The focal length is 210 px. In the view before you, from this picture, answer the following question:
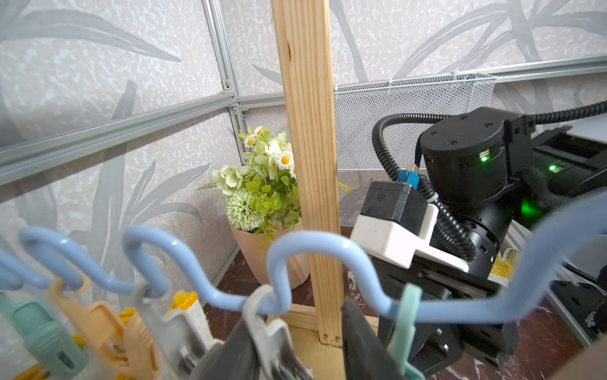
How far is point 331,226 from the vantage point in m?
0.267

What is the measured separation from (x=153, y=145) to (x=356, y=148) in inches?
19.18

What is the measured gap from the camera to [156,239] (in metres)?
0.062

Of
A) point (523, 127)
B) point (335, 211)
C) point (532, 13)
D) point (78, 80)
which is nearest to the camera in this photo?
point (523, 127)

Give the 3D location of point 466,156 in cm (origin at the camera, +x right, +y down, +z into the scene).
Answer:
(12.6, -2.4, 16.5)

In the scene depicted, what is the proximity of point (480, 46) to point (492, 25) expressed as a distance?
3.5 centimetres

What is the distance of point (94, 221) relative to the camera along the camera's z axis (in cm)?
32.2

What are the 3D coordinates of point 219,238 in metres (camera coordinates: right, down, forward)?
(-0.238, 0.129, 0.604)

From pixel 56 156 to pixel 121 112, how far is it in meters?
0.136

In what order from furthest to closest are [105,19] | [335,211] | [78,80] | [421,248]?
[105,19] > [78,80] > [335,211] > [421,248]

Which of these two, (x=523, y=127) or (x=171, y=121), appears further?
(x=171, y=121)

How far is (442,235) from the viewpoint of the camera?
0.155 metres

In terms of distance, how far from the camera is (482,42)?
1.511 feet

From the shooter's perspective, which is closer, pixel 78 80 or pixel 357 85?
pixel 78 80

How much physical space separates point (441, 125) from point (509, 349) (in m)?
0.168

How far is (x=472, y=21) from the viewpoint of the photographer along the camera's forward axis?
0.450m

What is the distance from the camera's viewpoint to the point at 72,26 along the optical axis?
0.293 metres

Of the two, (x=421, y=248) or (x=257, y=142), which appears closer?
(x=421, y=248)

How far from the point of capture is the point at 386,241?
0.410 ft

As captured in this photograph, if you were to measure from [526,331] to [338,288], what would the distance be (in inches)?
14.20

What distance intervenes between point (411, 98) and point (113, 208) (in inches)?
25.46

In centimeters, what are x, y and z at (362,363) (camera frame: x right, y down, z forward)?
(1.7, 4.8, 6.3)

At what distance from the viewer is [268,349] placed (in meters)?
0.077
